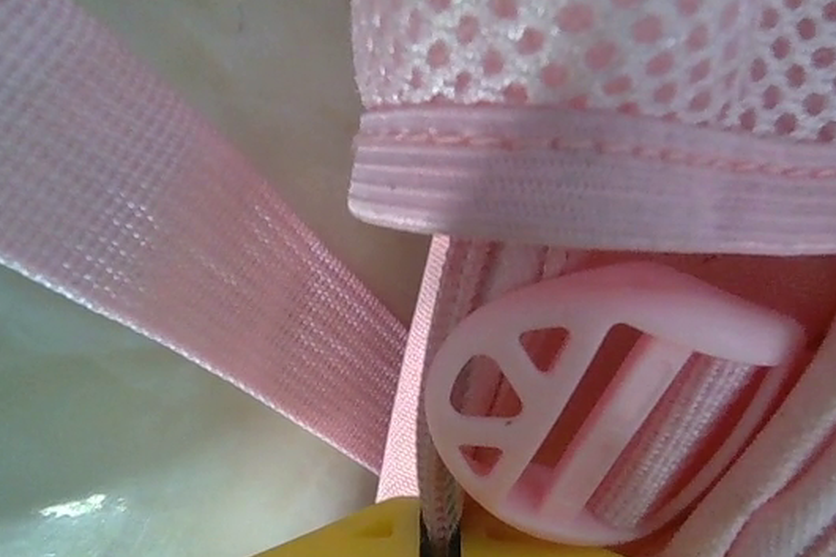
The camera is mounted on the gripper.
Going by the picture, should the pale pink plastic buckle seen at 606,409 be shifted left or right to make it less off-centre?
left
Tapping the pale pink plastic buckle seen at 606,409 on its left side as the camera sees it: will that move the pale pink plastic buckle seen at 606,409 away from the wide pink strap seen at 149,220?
yes
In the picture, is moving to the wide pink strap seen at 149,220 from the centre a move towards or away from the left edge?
towards
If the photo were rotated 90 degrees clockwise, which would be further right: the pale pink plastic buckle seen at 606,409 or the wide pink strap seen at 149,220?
the wide pink strap
